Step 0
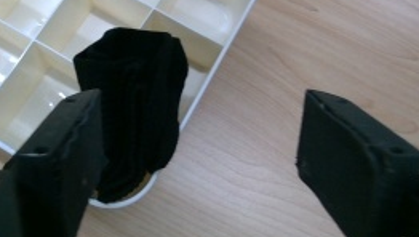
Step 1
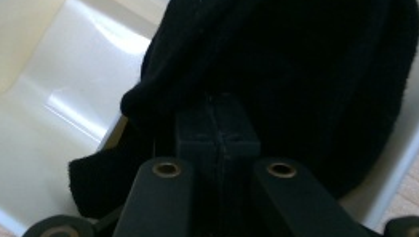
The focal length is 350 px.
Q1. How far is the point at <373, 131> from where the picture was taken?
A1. About 0.082 m

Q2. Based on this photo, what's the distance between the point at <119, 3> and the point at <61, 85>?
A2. About 0.043 m

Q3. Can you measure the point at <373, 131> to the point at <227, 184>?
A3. About 0.035 m

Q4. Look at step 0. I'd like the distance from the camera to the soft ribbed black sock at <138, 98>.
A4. About 0.182 m

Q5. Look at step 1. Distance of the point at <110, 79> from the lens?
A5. About 0.145 m

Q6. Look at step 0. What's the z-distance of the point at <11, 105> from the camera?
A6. About 0.236 m

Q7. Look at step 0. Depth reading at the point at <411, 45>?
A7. About 0.329 m

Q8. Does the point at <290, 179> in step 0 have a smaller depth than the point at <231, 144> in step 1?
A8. No

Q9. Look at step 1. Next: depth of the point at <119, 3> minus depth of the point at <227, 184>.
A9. About 0.067 m

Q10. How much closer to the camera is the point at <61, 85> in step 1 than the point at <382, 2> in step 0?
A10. 0.192 m

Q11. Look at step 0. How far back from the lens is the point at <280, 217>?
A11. About 0.272 m

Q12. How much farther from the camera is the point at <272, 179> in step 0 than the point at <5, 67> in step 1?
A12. 0.148 m

